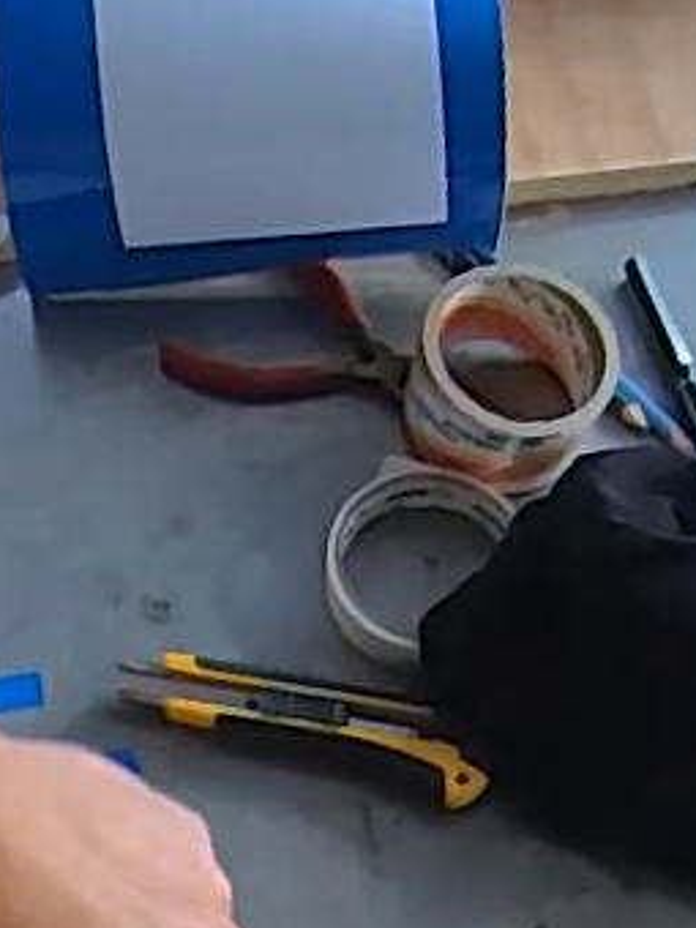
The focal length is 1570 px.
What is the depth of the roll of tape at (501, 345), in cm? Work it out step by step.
Opposite edges: (513, 266), (514, 497)
True size parallel to the image plane ≈ 10.1 cm
Size in pixels = √((514 - 513)² + (497 - 266)²) = 231 px
Distance = focal length × true size / size in pixels = 1570 × 10.1 / 231 = 68.6 cm
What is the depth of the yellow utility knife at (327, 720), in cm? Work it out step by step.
Opposite edges: (122, 665), (490, 780)
True size parallel to the image plane ≈ 15.4 cm
Size in pixels = √((490 - 122)² + (780 - 665)²) = 386 px
Distance = focal length × true size / size in pixels = 1570 × 15.4 / 386 = 62.6 cm
